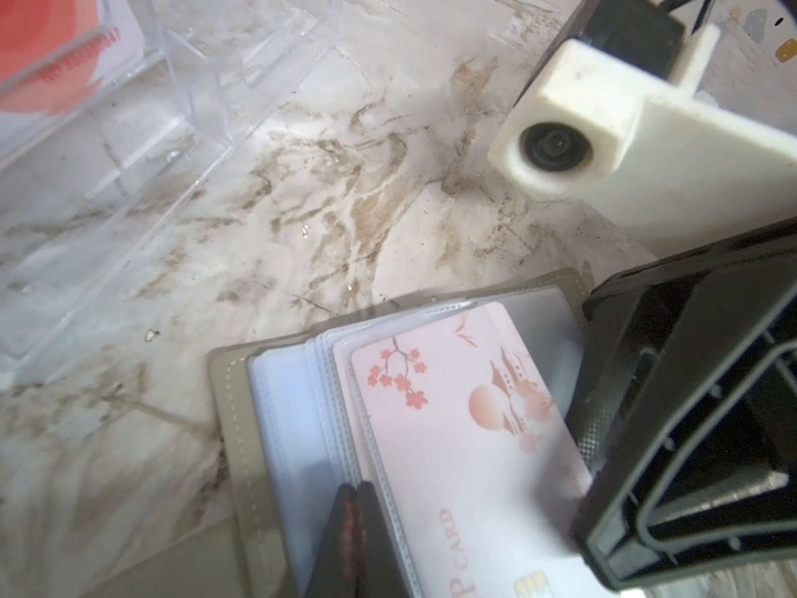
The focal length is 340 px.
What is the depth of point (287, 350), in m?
0.11
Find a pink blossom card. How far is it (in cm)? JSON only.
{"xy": [485, 472], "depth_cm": 9.5}
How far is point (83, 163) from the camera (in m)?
0.11
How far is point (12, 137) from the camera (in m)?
0.09
